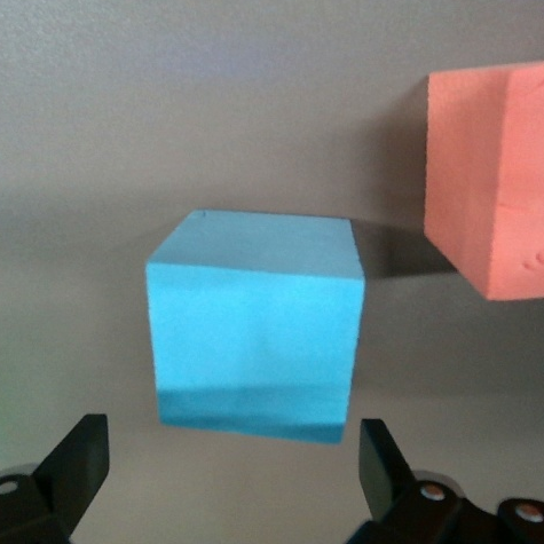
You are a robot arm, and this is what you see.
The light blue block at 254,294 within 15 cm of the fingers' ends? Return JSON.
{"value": true}

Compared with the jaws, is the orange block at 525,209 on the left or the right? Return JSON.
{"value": "right"}

